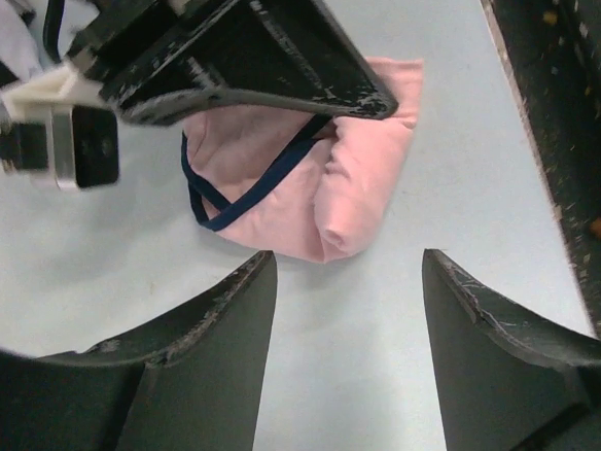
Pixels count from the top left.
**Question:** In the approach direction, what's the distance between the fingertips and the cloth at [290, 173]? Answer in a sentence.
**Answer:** In the pointing direction, the distance still to close between the jaws and the cloth at [290, 173] is 82 mm.

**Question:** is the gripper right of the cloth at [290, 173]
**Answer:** yes

